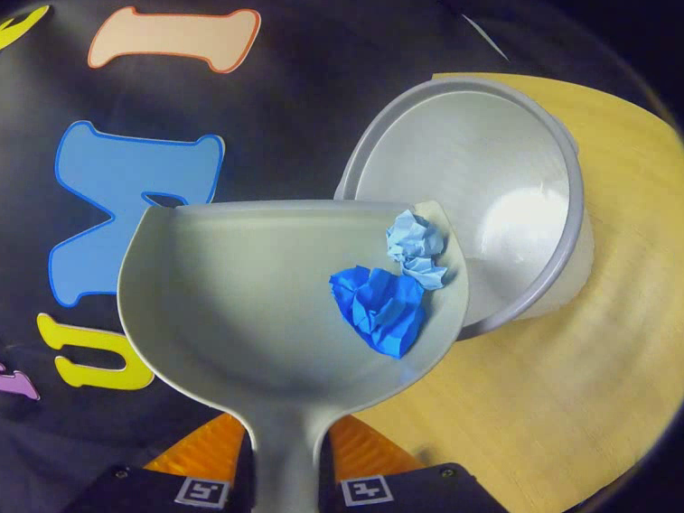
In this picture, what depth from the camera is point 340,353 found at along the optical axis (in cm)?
15.5

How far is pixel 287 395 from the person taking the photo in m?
0.132

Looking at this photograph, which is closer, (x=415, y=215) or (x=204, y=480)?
(x=204, y=480)

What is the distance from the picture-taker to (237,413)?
0.102 metres

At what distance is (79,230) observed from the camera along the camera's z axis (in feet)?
1.075

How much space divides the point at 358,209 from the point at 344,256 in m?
0.038

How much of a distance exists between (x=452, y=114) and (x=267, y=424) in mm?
305

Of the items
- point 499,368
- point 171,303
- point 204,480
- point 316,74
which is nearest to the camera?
point 204,480

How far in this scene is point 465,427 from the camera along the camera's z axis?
316 millimetres

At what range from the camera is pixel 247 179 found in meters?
0.459

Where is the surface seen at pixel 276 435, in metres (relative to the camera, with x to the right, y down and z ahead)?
(-0.024, 0.084, 0.095)

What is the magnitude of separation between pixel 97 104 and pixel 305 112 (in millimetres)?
374

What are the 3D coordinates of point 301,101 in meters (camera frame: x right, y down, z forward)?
(-0.058, -0.325, 0.458)

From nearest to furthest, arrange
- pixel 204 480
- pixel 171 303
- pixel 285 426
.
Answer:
pixel 204 480 < pixel 285 426 < pixel 171 303

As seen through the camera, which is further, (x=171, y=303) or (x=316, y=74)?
(x=316, y=74)

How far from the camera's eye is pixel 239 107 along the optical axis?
0.406 m

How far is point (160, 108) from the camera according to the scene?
342mm

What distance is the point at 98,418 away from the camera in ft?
1.336

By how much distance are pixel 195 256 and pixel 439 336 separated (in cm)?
15.7

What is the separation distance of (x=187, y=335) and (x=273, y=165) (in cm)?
40.6

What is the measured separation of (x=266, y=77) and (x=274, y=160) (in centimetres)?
18.7

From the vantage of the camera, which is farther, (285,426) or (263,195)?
(263,195)

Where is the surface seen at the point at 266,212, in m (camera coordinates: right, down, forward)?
(-0.049, -0.034, 0.184)
